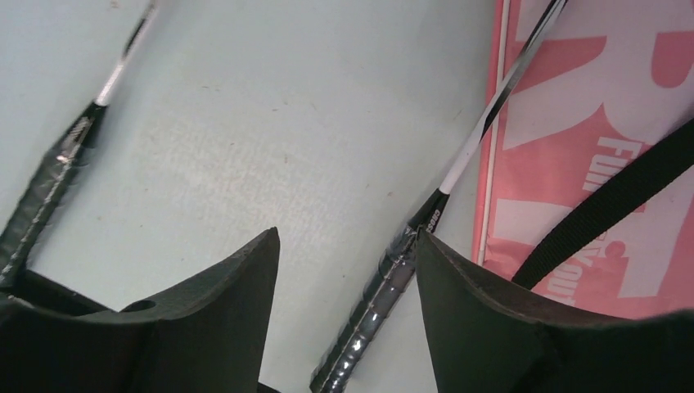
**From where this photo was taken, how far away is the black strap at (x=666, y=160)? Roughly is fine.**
about 173 mm

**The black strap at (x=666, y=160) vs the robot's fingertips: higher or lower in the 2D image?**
higher

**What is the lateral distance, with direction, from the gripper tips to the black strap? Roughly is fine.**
right by 159 mm

